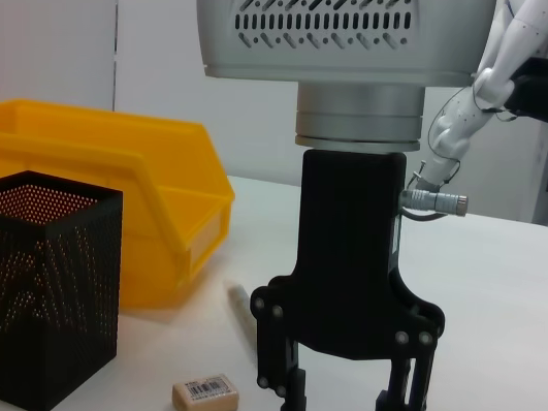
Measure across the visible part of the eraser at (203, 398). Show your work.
Physical size ≈ 3.6 cm
Edge pixels: (174, 406), (237, 391)
Size in the image = √((237 - 174)² + (406 - 391)²) = 65 px
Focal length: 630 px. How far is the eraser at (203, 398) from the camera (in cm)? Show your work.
Depth = focal length · physical size / size in the image = 630 · 3.6 / 65 = 34.9 cm
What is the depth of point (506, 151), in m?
2.31
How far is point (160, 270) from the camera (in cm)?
44.1
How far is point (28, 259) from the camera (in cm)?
31.6
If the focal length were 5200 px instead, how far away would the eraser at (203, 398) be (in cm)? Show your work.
Depth = focal length · physical size / size in the image = 5200 · 3.6 / 65 = 288.0 cm
